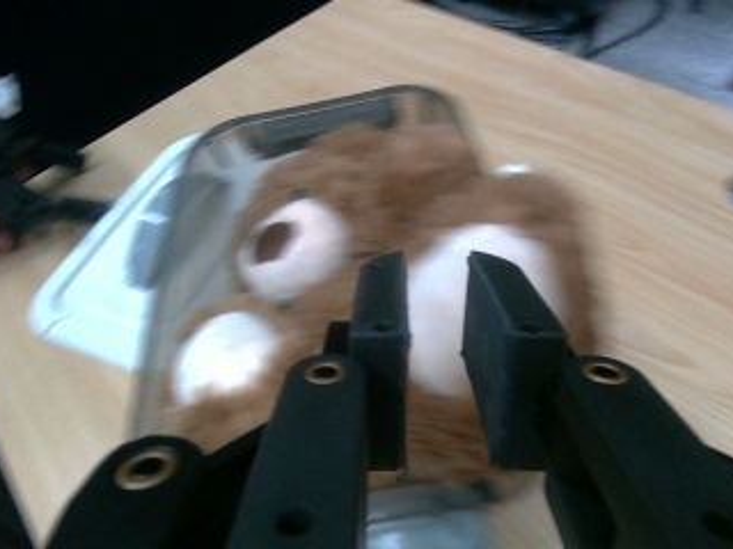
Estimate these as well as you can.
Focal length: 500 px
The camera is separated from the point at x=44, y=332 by 15 inches.
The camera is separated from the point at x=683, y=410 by 11 inches.
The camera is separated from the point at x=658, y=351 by 12 inches.
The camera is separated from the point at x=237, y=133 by 12 inches.
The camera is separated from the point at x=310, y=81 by 22 inches.
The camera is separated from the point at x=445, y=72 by 21 inches.
